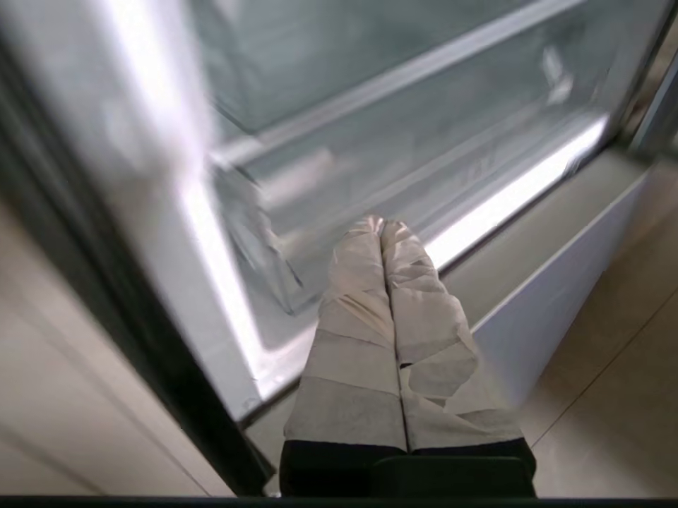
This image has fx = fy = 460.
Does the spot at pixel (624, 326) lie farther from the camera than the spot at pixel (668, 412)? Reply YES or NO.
YES.
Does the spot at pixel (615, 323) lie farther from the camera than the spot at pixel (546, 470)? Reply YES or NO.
YES.
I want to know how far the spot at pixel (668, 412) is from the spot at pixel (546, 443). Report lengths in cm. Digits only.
31.7
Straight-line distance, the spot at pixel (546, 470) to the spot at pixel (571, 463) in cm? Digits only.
6.4
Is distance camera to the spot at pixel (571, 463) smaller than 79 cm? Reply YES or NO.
NO.
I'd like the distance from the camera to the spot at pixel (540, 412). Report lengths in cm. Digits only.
115.2
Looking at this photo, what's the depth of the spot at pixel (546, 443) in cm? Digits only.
110.1
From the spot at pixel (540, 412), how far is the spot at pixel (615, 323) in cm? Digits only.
37.5
